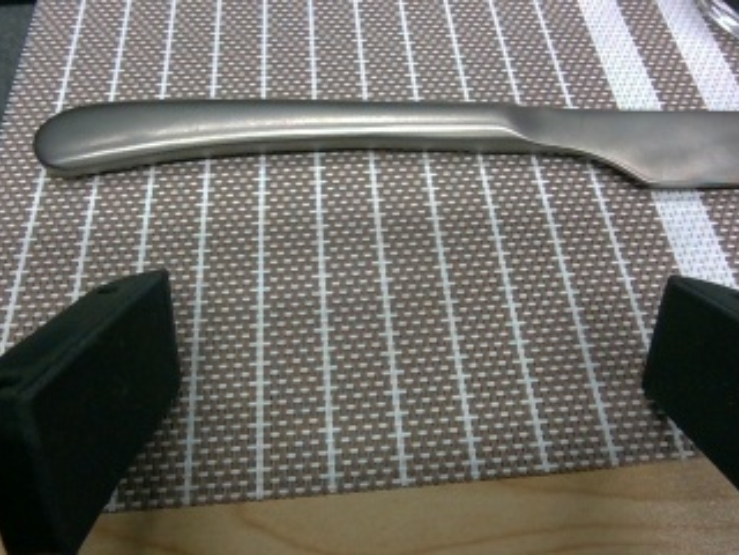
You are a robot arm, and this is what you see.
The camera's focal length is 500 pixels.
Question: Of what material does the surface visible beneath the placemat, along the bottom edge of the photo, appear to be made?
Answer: Light-coloured wood

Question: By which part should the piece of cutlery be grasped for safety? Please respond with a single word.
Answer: Handle

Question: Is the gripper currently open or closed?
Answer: The gripper is open.

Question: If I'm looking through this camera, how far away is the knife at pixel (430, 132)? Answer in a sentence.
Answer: The distance from the camera to the knife at pixel (430, 132) comes out to 11.3 cm.

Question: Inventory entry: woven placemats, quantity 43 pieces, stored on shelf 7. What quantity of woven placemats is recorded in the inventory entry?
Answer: 43 pieces

